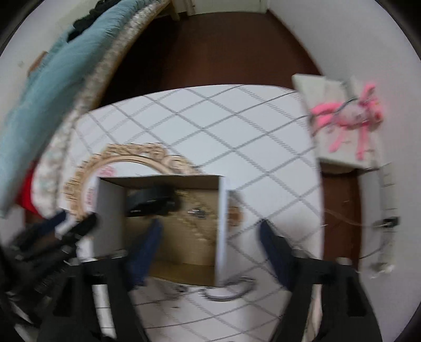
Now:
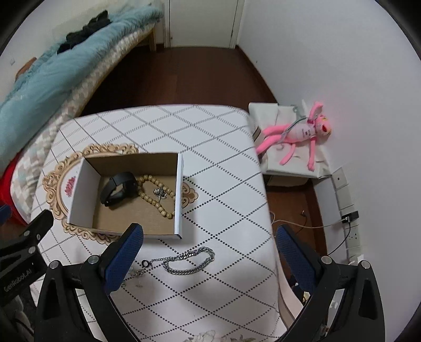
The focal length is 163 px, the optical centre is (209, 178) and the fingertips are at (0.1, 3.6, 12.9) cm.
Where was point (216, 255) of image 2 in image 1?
[258, 284]
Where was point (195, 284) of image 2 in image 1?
[231, 309]
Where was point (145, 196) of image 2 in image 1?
[180, 217]
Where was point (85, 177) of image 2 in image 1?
[107, 195]
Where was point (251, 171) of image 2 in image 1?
[309, 184]
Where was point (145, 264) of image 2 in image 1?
[181, 289]
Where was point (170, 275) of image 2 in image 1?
[207, 300]
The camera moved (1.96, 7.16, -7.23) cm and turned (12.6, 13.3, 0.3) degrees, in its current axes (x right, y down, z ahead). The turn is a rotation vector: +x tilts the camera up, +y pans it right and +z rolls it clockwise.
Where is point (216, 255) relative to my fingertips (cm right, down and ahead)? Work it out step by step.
Match in image 1: (258, 284)
Lens distortion: too large to triangulate
Depth by eye ≈ 23.9 cm
Right of the camera ≈ 1.1 cm
Down from the camera ≈ 12.3 cm
Offset = (right, down, depth) - fingertips = (1.1, 12.3, 23.9) - (0.1, 3.6, 12.9) = (1.0, 8.7, 11.0) cm
Between the fingers? no
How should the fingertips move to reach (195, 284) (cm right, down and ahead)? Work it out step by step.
Match in image 1: (231, 309)
Lens distortion: too large to triangulate
Depth by eye ≈ 21.5 cm
Right of the camera ≈ -2.2 cm
Down from the camera ≈ 16.5 cm
Offset = (right, down, depth) - fingertips = (-2.2, 16.5, 21.5) - (0.1, 3.6, 12.9) = (-2.3, 12.9, 8.6) cm
Between the fingers? no
